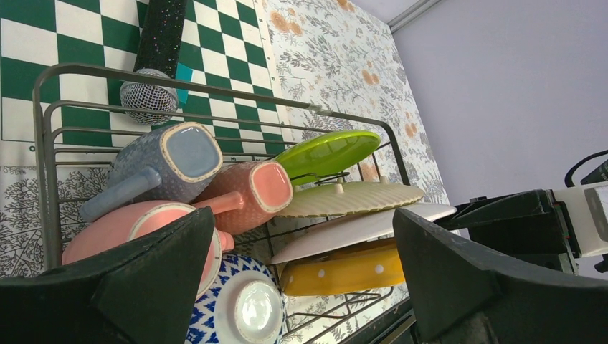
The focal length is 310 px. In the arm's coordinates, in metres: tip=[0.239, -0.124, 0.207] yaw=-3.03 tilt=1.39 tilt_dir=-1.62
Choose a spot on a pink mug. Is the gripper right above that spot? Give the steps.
Pink mug: pixel (247, 193)
Where the gripper would land: (153, 265)
Error right in the picture ≈ 0.026 m
Error up in the picture ≈ 0.046 m
Picture right, in the arm's axes = (cos(yaw), sin(yaw)) = (cos(-3.03), sin(-3.03)) = (-0.994, -0.111)
Picture up, in the arm's axes = (-sin(yaw), cos(yaw)) = (0.111, -0.994)
Move = error right × picture right + error up × picture up = 0.026 × (-0.994, -0.111) + 0.046 × (0.111, -0.994) = (-0.021, -0.049) m
New position = tip + move = (0.239, -0.124) + (-0.021, -0.049) = (0.218, -0.173) m
Length of the move = √((-0.021)² + (-0.049)²) = 0.053 m
Lined up (within 0.02 m)? 0.053 ≥ 0.02, so no
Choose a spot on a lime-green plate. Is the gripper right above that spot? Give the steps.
Lime-green plate: pixel (328, 153)
Where the gripper would land: (153, 265)
Error right in the picture ≈ 0.111 m
Error up in the picture ≈ 0.113 m
Picture right, in the arm's axes = (cos(yaw), sin(yaw)) = (cos(-3.03), sin(-3.03)) = (-0.994, -0.111)
Picture up, in the arm's axes = (-sin(yaw), cos(yaw)) = (0.111, -0.994)
Move = error right × picture right + error up × picture up = 0.111 × (-0.994, -0.111) + 0.113 × (0.111, -0.994) = (-0.098, -0.125) m
New position = tip + move = (0.239, -0.124) + (-0.098, -0.125) = (0.141, -0.249) m
Length of the move = √((-0.098)² + (-0.125)²) = 0.159 m
Lined up (within 0.02 m)? 0.159 ≥ 0.02, so no
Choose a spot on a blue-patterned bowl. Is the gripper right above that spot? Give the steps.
Blue-patterned bowl: pixel (239, 308)
Where the gripper would land: (153, 265)
Error right in the picture ≈ 0.048 m
Error up in the picture ≈ -0.037 m
Picture right, in the arm's axes = (cos(yaw), sin(yaw)) = (cos(-3.03), sin(-3.03)) = (-0.994, -0.111)
Picture up, in the arm's axes = (-sin(yaw), cos(yaw)) = (0.111, -0.994)
Move = error right × picture right + error up × picture up = 0.048 × (-0.994, -0.111) + (-0.037) × (0.111, -0.994) = (-0.052, 0.031) m
New position = tip + move = (0.239, -0.124) + (-0.052, 0.031) = (0.187, -0.093) m
Length of the move = √((-0.052)² + 0.031²) = 0.061 m
Lined up (within 0.02 m)? 0.061 ≥ 0.02, so no
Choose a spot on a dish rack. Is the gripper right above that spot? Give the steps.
Dish rack: pixel (54, 240)
Where the gripper would land: (153, 265)
Error right in the picture ≈ -0.079 m
Error up in the picture ≈ 0.005 m
Picture right, in the arm's axes = (cos(yaw), sin(yaw)) = (cos(-3.03), sin(-3.03)) = (-0.994, -0.111)
Picture up, in the arm's axes = (-sin(yaw), cos(yaw)) = (0.111, -0.994)
Move = error right × picture right + error up × picture up = -0.079 × (-0.994, -0.111) + 0.005 × (0.111, -0.994) = (0.079, 0.004) m
New position = tip + move = (0.239, -0.124) + (0.079, 0.004) = (0.318, -0.120) m
Length of the move = √(0.079² + 0.004²) = 0.079 m
Lined up (within 0.02 m)? 0.079 ≥ 0.02, so no
